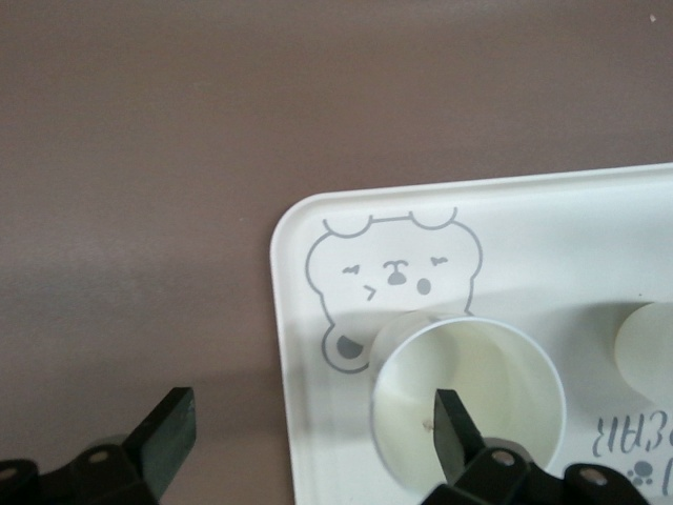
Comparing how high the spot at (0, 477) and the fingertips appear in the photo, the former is lower.
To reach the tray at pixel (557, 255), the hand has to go right.
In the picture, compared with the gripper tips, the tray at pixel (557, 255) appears higher.
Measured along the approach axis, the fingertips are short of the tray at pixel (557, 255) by 8 centimetres.
